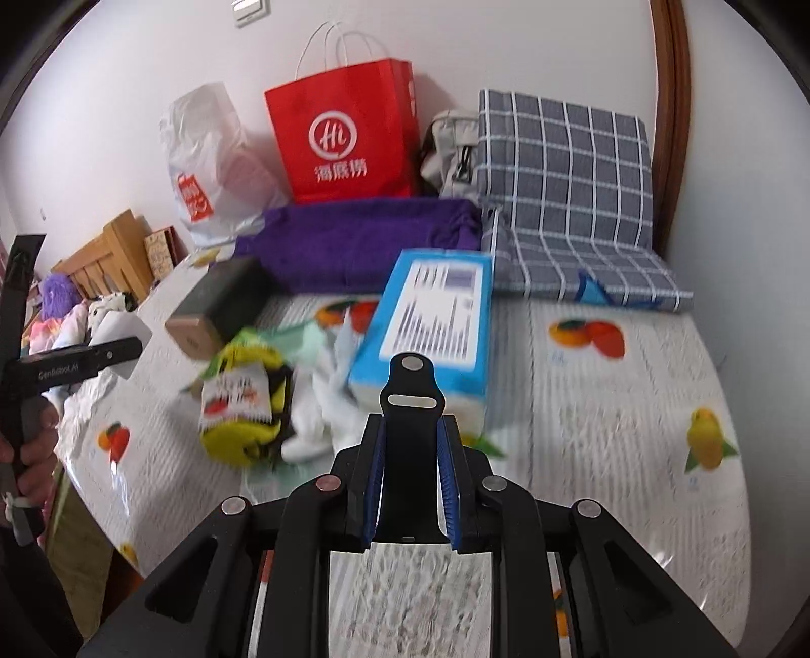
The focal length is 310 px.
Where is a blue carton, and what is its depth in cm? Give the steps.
Pixel: (431, 323)
Edges: (367, 329), (490, 345)
Size in pixels = √((490 - 367)² + (345 - 329)²) = 124 px
True size ≈ 8.7 cm
Distance = focal length · true size / size in pixels = 310 · 8.7 / 124 = 21.8 cm
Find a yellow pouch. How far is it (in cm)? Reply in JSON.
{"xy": [243, 420], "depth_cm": 19.1}
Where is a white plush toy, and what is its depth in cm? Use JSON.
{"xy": [317, 415], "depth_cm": 20.7}
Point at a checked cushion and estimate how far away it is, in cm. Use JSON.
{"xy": [562, 166], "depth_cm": 33.3}
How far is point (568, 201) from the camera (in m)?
0.352
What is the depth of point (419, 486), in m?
0.099
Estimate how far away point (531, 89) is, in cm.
38.3
